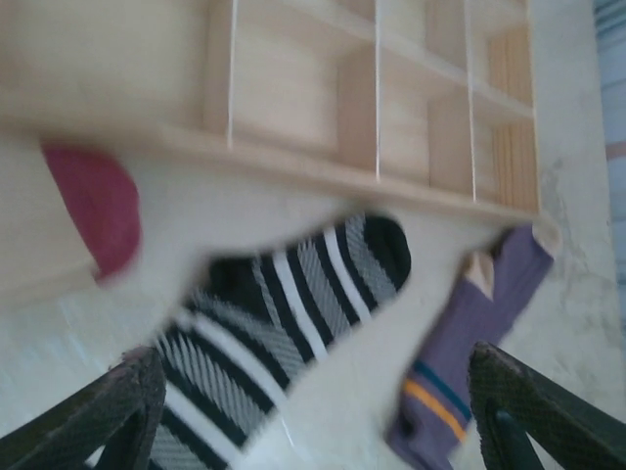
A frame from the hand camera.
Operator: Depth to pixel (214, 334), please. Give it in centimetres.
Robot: 23.4 centimetres.
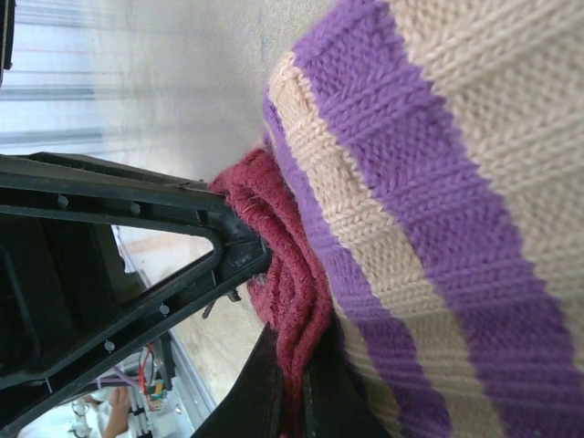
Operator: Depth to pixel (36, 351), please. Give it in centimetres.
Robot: 8.6 centimetres.
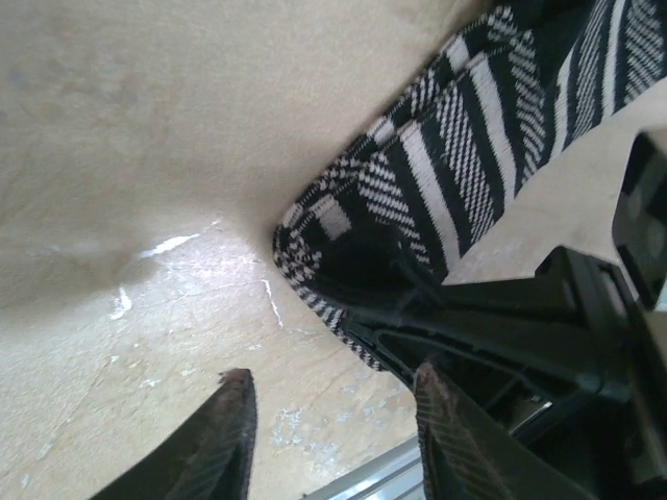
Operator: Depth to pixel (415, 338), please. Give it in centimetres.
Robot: 14.3 centimetres.
